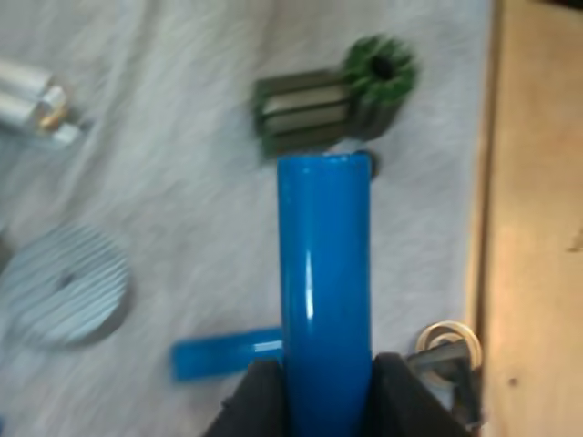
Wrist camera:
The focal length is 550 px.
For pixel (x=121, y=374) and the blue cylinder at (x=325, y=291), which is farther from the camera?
Pixel (x=121, y=374).

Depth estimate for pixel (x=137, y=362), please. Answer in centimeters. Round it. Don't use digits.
Twenty-six centimetres.

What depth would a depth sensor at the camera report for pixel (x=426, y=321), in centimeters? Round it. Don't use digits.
Twenty-nine centimetres.

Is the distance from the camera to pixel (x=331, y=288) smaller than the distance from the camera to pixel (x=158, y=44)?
Yes.

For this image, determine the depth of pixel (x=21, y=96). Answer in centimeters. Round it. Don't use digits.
Twenty-seven centimetres.

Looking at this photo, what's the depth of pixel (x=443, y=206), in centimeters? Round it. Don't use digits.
Thirty-one centimetres.

